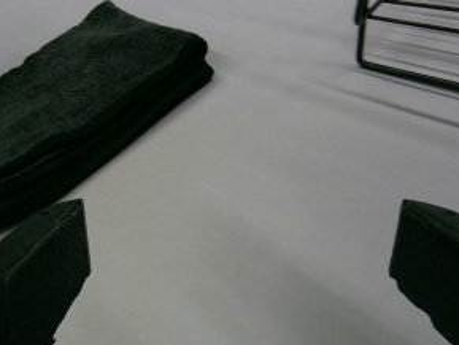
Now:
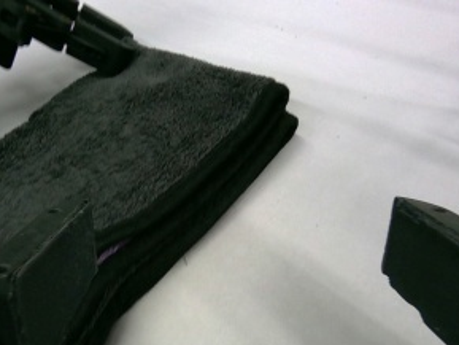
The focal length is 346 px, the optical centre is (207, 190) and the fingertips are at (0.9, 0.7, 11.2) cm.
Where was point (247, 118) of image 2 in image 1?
[171, 62]
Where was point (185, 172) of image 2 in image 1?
[117, 97]
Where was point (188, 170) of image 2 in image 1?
[120, 96]
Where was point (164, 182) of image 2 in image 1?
[102, 104]
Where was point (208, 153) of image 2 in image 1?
[137, 85]
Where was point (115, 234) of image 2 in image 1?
[62, 137]
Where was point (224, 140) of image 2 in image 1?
[151, 77]
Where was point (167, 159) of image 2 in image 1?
[109, 89]
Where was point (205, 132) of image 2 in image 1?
[140, 71]
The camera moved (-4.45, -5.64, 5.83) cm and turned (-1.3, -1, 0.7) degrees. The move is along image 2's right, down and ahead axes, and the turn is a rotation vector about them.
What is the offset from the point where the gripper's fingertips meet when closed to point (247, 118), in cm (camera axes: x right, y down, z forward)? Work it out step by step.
Same point in image 1: (171, 62)
Lens distortion: small
Corrected for the turn = (171, 62) rotated by (1.3, 1, -0.7) degrees = (175, 54)
Disparity in x = 175 - 247 = -72 px
Pixels from centre = 175 - 207 = -32 px
Depth = (focal length × move right - pixels from centre × move ahead) / disparity = (346 × (-4.45) - (-32) × 5.83) / (-72) = (-1539.7 - (-186.56)) / (-72) = -1353.14 / (-72) = 18.8 cm
Right of the camera = (x - centre x) × depth / focal length = (247 - 207) × 18.8 / 346 = 2.2 cm
Down from the camera = (y - centre y) × depth / focal length = (118 - 190) × 18.8 / 346 = -3.9 cm
From the fingertips = (right, down, depth) - fingertips = (2.2, -3.9, 18.8) - (0.9, 0.7, 11.2) = (1.3, -4.6, 7.6) cm
If I closed now, would that point be between the fingertips? no
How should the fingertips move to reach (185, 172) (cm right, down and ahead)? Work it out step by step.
Same point in image 1: (117, 97)
Lens distortion: small
Corrected for the turn = (117, 97) rotated by (1.3, 1, -0.7) degrees = (122, 90)
Disparity in y = 90 - 172 = -82 px
Pixels from centre = 90 - 190 = -100 px
Depth = (focal length × move down - pixels from centre × move ahead) / disparity = (346 × (-5.64) - (-100) × 5.83) / (-82) = (-1951.44 - (-583)) / (-82) = -1368.44 / (-82) = 16.7 cm
Right of the camera = (x - centre x) × depth / focal length = (185 - 207) × 16.7 / 346 = -1.1 cm
Down from the camera = (y - centre y) × depth / focal length = (172 - 190) × 16.7 / 346 = -0.9 cm
From the fingertips = (right, down, depth) - fingertips = (-1.1, -0.9, 16.7) - (0.9, 0.7, 11.2) = (-2.0, -1.6, 5.5) cm
If I closed now, would that point be between the fingertips? no
